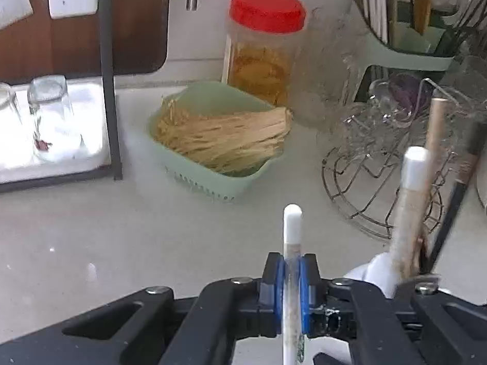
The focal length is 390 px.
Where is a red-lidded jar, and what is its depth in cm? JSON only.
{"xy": [265, 27], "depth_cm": 41.3}
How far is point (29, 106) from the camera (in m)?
0.345
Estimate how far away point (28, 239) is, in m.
0.317
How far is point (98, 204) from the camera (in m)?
0.370
